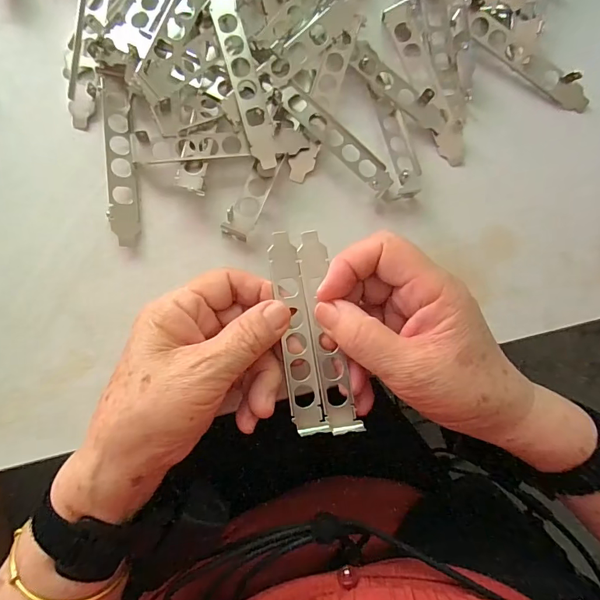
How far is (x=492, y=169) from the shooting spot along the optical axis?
31.3cm

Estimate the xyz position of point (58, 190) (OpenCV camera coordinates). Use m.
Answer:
(-0.167, -0.076, 0.280)

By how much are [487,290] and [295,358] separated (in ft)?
0.524

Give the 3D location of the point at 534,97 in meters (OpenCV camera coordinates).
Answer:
(0.175, -0.152, 0.318)

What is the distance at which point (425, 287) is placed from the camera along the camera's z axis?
225 millimetres

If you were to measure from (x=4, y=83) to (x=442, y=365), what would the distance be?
1.115ft

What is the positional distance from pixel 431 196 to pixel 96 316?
252 millimetres

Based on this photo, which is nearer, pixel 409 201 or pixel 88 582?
pixel 88 582

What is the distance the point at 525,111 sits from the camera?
12.52 inches

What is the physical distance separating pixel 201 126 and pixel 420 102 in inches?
6.16

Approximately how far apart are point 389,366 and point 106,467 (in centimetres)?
15.5

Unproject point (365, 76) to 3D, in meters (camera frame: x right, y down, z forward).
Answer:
(0.046, -0.158, 0.296)

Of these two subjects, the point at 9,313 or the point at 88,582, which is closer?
the point at 88,582

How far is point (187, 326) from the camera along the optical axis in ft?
0.740

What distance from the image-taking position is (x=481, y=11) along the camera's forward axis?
304 millimetres

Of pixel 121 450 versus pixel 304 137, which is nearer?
pixel 121 450

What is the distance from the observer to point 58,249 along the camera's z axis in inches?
10.97

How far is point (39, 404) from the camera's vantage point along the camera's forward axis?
270 millimetres

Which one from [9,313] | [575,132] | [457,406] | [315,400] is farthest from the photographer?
[575,132]

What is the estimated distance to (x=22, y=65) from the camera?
0.283m

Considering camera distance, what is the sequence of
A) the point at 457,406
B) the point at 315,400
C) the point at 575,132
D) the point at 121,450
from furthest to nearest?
the point at 575,132 → the point at 315,400 → the point at 457,406 → the point at 121,450

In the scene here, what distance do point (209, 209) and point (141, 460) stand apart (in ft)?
0.550

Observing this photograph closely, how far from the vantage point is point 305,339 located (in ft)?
0.816
